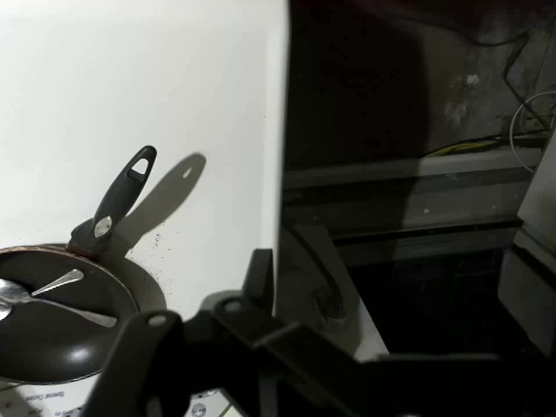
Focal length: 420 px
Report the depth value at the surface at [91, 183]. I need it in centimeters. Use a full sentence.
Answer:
The surface at [91, 183] has a depth from the camera of 47.5 cm.
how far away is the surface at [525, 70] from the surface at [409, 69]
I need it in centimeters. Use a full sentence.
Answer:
The vector from the surface at [409, 69] to the surface at [525, 70] has a length of 38.1 cm.
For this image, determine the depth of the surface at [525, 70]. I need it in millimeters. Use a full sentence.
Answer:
From the viewpoint of this photo, the surface at [525, 70] is 1243 mm away.
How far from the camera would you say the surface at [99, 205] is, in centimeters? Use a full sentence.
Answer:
In this image, the depth of the surface at [99, 205] is roughly 44.5 cm.
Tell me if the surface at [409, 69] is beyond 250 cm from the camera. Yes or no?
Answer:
no
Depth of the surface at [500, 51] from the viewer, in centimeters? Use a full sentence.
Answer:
The estimated depth of the surface at [500, 51] from the camera is 120.2 cm.
